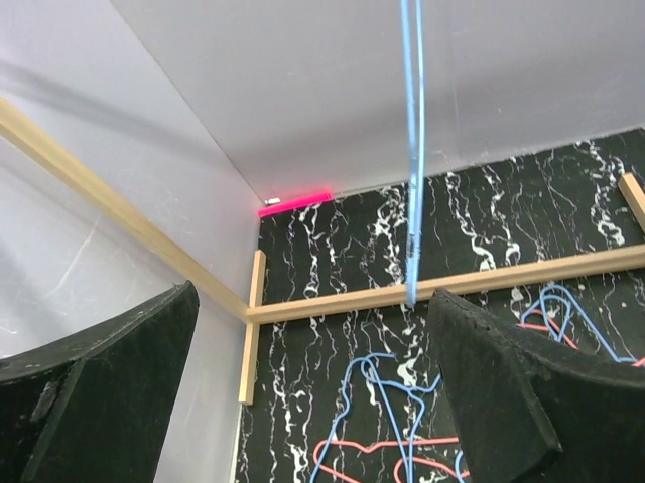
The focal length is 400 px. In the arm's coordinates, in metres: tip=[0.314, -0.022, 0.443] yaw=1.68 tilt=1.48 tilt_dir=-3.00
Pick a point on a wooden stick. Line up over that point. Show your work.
Wooden stick: at (18, 130)
Where the gripper would land: (430, 447)
Error right in the image ≈ -0.264 m
Error up in the image ≈ 0.196 m
Image right, in the arm's axes = (cos(yaw), sin(yaw)) = (cos(1.68), sin(1.68)) = (-0.109, 0.994)
Image up, in the arm's axes = (-sin(yaw), cos(yaw)) = (-0.994, -0.109)
Move = error right × image right + error up × image up = -0.264 × (-0.109, 0.994) + 0.196 × (-0.994, -0.109) = (-0.166, -0.284) m
Target = tip + move = (0.314, -0.022) + (-0.166, -0.284) = (0.148, -0.306) m
Length of the move = √((-0.166)² + (-0.284)²) = 0.329 m
Lined up to begin with (within 0.02 m)? 0.329 ≥ 0.02, so no
